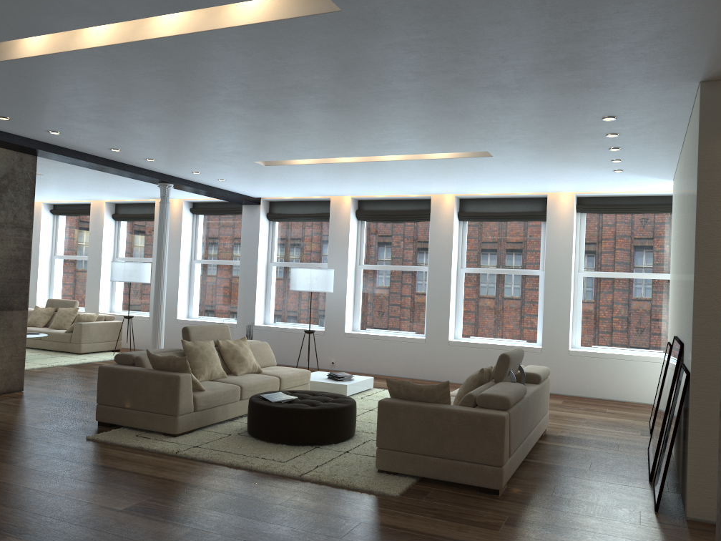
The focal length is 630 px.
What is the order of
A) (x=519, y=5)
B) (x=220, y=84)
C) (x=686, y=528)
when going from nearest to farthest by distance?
1. (x=519, y=5)
2. (x=686, y=528)
3. (x=220, y=84)

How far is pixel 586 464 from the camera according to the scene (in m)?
5.60

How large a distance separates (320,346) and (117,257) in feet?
17.4

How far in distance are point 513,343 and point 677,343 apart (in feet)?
14.9

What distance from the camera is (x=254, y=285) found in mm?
11686

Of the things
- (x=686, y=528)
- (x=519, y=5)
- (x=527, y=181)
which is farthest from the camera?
(x=527, y=181)

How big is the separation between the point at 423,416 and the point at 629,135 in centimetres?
330

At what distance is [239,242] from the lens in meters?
12.3

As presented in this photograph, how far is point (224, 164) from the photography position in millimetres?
8386

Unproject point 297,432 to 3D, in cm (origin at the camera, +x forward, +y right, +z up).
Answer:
(568, -57, -145)

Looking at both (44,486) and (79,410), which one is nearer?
(44,486)

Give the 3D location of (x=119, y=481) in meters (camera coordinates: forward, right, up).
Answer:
(4.54, -1.72, -1.51)

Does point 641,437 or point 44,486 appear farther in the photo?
point 641,437

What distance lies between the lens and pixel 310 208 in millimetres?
11590

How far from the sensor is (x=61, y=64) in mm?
4652

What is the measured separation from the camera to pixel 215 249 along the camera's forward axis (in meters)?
12.5

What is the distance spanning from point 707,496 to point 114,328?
10533mm

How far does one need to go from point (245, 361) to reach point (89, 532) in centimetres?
378

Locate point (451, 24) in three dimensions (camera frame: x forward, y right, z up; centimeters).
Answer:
(363, 52, 141)

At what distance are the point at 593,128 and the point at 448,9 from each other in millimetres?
2804

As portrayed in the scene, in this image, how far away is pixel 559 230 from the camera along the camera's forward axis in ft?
31.3

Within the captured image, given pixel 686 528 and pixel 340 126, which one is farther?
pixel 340 126

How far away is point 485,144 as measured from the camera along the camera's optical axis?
653cm
